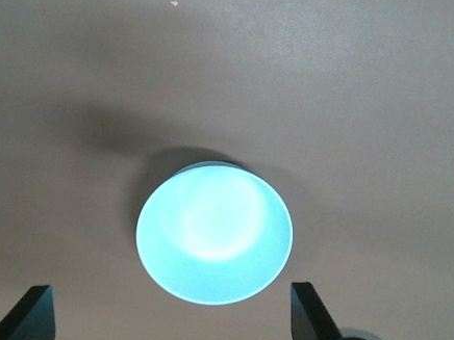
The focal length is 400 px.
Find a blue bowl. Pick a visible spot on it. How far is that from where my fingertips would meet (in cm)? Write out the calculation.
Where the fingertips would meet: pixel (172, 291), depth ≈ 16.4 cm
Blue bowl: pixel (213, 227), depth ≈ 34.9 cm
Forward = object depth - fingertip depth = 34.9 - 16.4 = 18.5 cm
Right of the fingertips ≈ 2.3 cm
Down from the fingertips ≈ 1.1 cm
Distance = √(forward² + right² + down²) = √(18.5² + 2.3² + 1.1²) = 18.7 cm
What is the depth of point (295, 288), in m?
0.142
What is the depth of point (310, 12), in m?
0.301
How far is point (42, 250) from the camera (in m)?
0.358
